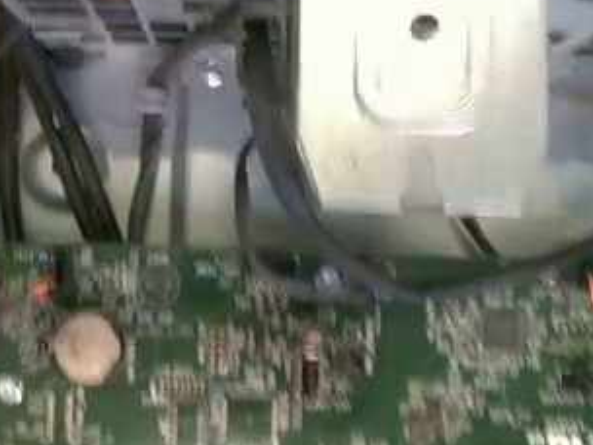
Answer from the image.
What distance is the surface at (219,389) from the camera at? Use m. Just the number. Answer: 0.229
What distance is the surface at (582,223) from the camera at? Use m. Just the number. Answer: 0.252
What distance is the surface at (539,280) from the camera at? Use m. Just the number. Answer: 0.238
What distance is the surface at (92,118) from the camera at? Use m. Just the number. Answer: 0.245
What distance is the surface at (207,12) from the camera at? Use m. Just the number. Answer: 0.203
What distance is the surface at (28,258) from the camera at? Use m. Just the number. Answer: 0.226
